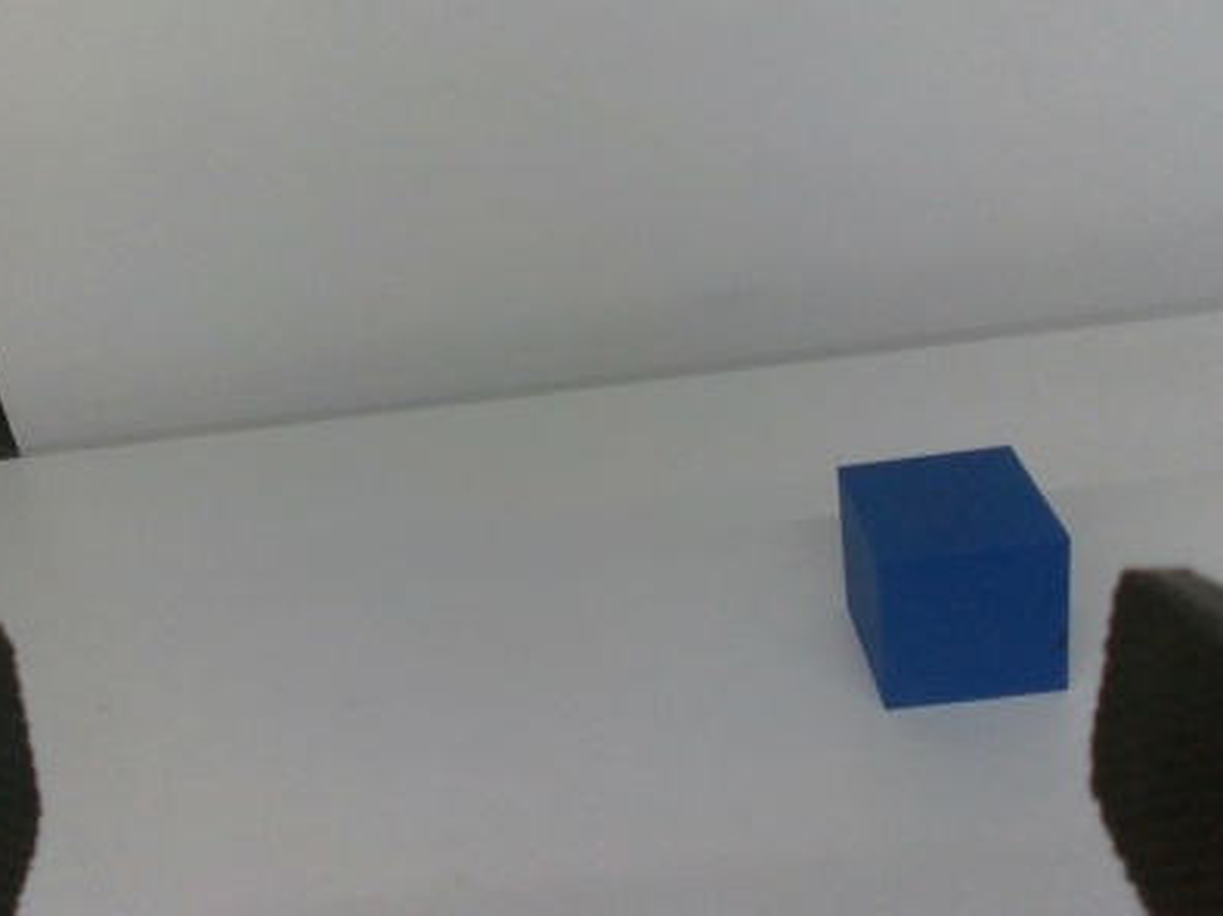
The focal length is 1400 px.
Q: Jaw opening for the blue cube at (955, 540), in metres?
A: 0.064 m
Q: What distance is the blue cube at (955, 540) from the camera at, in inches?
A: 14.6 in
